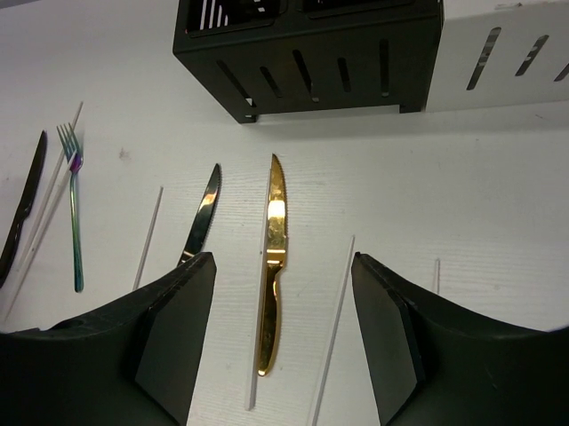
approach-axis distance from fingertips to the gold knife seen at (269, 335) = 2 inches
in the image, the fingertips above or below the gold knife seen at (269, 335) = above
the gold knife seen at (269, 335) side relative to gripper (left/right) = left
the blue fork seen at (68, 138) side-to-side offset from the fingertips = 11 inches to the left
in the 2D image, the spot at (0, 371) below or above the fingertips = below
